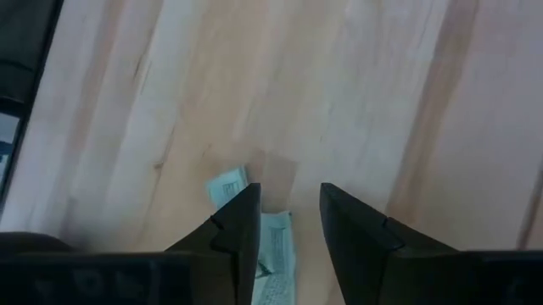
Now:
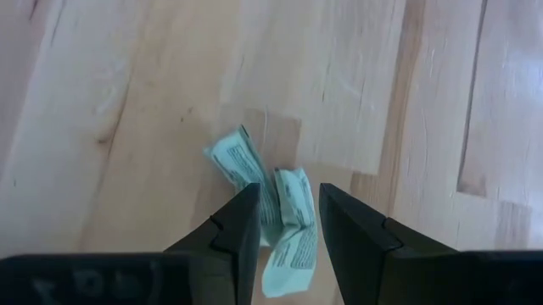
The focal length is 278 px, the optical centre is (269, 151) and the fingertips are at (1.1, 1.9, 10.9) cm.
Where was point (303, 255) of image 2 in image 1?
[269, 301]
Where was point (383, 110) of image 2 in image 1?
[395, 156]
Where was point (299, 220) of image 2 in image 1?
[263, 267]
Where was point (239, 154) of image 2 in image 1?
[235, 189]
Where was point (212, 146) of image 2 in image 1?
[214, 179]
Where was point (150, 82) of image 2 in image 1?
[188, 122]
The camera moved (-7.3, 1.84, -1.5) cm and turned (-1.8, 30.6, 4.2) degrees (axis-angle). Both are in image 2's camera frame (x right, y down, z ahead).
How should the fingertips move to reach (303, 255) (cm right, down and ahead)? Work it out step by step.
In image 1: (269, 301)
Lens distortion: small
Without the rotation = (269, 301) rotated by (1.8, -30.6, -4.2) degrees = (120, 316)
Parallax in x = 120 - 303 = -183 px
Pixels from centre = 120 - 269 = -149 px
Depth = (focal length * move right - pixels from centre * move ahead) / parallax = (278 * (-7.3) - (-149) * (-1.5)) / (-183) = (-2029.4 - 223.5) / (-183) = -2252.9 / (-183) = 12.3 cm
Right of the camera = (x - centre x) * depth / focal length = (303 - 269) * 12.3 / 278 = 1.5 cm
Down from the camera = (y - centre y) * depth / focal length = (255 - 151) * 12.3 / 278 = 4.6 cm
From the fingertips = (right, down, depth) - fingertips = (1.5, 4.6, 12.3) - (1.1, 1.9, 10.9) = (0.4, 2.7, 1.4) cm
Between the fingers? no
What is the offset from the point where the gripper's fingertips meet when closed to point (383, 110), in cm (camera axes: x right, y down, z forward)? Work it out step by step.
In image 1: (395, 156)
Lens distortion: small
Without the rotation = (395, 156) rotated by (1.8, -30.6, -4.2) degrees = (239, 144)
Parallax in x = 239 - 383 = -144 px
Pixels from centre = 239 - 269 = -30 px
Depth = (focal length * move right - pixels from centre * move ahead) / parallax = (278 * (-7.3) - (-30) * (-1.5)) / (-144) = (-2029.4 - 45) / (-144) = -2074.4 / (-144) = 14.4 cm
Right of the camera = (x - centre x) * depth / focal length = (383 - 269) * 14.4 / 278 = 5.9 cm
Down from the camera = (y - centre y) * depth / focal length = (110 - 151) * 14.4 / 278 = -2.1 cm
From the fingertips = (right, down, depth) - fingertips = (5.9, -2.1, 14.4) - (1.1, 1.9, 10.9) = (4.8, -4.0, 3.5) cm
Between the fingers? no
